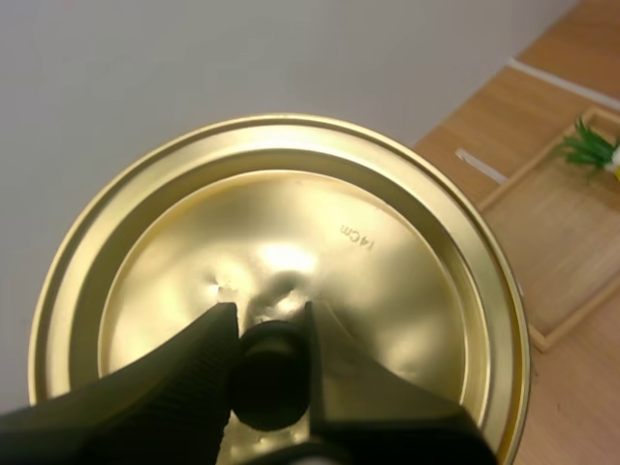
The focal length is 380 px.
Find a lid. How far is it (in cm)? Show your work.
Pixel: (269, 213)
Edge pixels: (62, 244), (520, 304)
Size in the image = √((520 - 62)² + (304 - 244)²) = 462 px
Actual size ≈ 15.7 cm
Distance = focal length × actual size / size in the image = 380 × 15.7 / 462 = 12.9 cm
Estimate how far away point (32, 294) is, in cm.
37.0
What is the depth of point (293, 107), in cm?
40.4
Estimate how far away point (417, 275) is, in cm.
14.1
